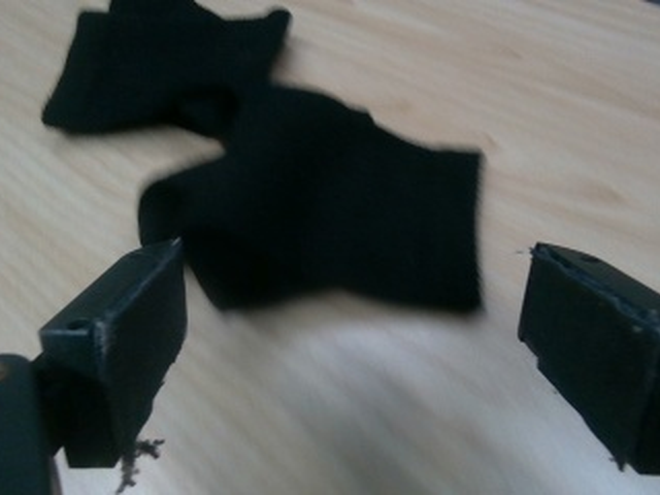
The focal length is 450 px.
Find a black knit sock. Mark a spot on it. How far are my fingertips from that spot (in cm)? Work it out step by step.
Where the fingertips would meet: at (344, 273), depth ~ 11.2 cm
Black knit sock: at (328, 207), depth ~ 16.0 cm
Forward = object depth - fingertip depth = 16.0 - 11.2 = 4.8 cm
Right of the fingertips ~ -0.2 cm
Down from the fingertips ~ -2.1 cm
Straight-line distance = sqrt(forward**2 + right**2 + down**2) = sqrt(4.8**2 + (-0.2)**2 + (-2.1)**2) = 5.2 cm
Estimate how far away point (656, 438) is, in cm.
6.7
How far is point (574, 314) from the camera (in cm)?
8.1
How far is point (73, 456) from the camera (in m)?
0.069
